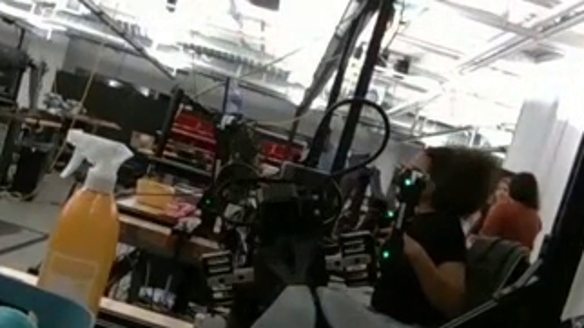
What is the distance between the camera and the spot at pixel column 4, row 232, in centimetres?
Approximately 440 cm.
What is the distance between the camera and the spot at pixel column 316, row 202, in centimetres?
Approximately 67 cm.
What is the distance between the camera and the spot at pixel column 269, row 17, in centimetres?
Approximately 558 cm.
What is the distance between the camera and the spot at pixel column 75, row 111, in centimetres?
Approximately 558 cm.
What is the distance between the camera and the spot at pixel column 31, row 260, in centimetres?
Approximately 388 cm.
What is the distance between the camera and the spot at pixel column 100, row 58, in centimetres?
Approximately 566 cm.
